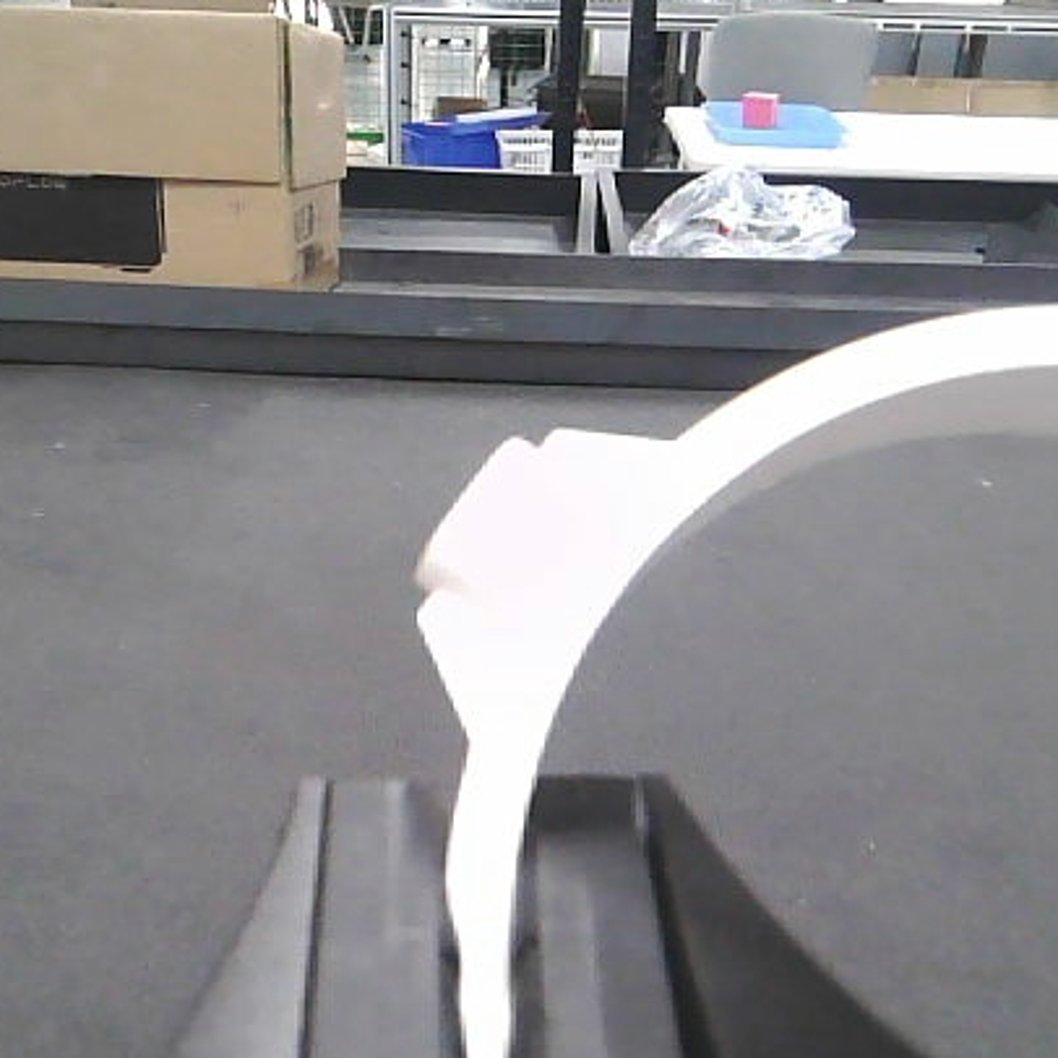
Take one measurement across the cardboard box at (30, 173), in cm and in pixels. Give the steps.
True span ≈ 21.9 cm
Opposite edges: (27, 274), (36, 9)
Span in the image = sqrt((36 - 27)^2 + (274 - 9)^2) = 265 px
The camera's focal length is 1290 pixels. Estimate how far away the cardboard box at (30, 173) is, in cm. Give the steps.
Depth = focal length * true span / span in the image = 1290 * 21.9 / 265 = 106.6 cm
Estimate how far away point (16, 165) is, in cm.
108.3
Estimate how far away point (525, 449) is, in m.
0.160
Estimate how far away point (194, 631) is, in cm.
73.6
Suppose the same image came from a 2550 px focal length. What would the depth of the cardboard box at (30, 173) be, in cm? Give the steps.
Depth = focal length * true span / span in the image = 2550 * 21.9 / 265 = 210.7 cm
